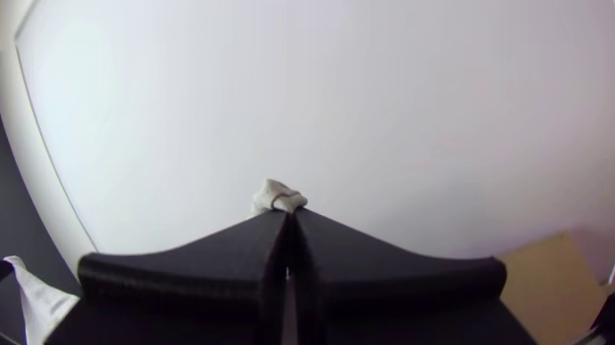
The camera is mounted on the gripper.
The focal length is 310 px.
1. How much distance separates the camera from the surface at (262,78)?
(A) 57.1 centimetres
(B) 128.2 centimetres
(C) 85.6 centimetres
(A) 57.1 centimetres
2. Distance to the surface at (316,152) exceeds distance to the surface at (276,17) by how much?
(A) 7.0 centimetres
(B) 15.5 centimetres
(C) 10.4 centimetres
(C) 10.4 centimetres
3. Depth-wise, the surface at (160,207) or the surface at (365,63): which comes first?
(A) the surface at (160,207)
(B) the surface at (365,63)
(B) the surface at (365,63)
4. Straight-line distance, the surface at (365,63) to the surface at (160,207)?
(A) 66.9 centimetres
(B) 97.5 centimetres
(A) 66.9 centimetres
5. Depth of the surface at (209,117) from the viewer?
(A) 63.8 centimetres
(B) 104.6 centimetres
(A) 63.8 centimetres
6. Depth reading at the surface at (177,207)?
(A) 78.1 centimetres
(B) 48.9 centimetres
(A) 78.1 centimetres
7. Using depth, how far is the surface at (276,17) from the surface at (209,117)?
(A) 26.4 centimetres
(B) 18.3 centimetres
(A) 26.4 centimetres
